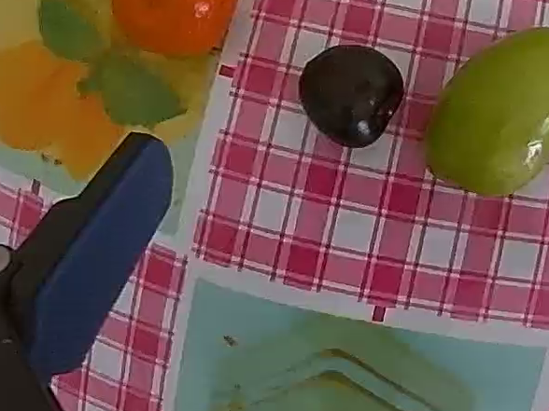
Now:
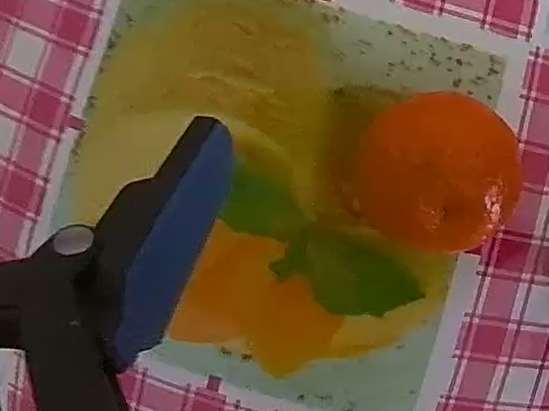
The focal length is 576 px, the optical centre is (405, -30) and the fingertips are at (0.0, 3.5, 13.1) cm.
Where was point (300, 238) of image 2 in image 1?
[99, 61]
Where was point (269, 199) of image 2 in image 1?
[80, 32]
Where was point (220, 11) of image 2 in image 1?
out of view
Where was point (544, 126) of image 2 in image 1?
out of view
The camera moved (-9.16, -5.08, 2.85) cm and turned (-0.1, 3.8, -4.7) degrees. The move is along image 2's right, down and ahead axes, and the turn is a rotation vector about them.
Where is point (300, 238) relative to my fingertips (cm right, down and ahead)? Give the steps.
In image 1: (99, 61)
Lens distortion: too large to triangulate
Depth by eye ≈ 14.2 cm
Right of the camera ≈ -2.8 cm
Down from the camera ≈ 7.2 cm
From the fingertips = (right, down, depth) - fingertips = (-2.8, 7.2, 14.2) - (0.0, 3.5, 13.1) = (-2.8, 3.7, 1.1) cm
Would the fingertips close on that exact spot? no
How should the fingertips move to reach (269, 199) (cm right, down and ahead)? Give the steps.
In image 1: (80, 32)
Lens distortion: too large to triangulate
Depth by eye ≈ 14.4 cm
Right of the camera ≈ -3.7 cm
Down from the camera ≈ 6.2 cm
From the fingertips = (right, down, depth) - fingertips = (-3.7, 6.2, 14.4) - (0.0, 3.5, 13.1) = (-3.7, 2.7, 1.3) cm
Would the fingertips close on that exact spot? no
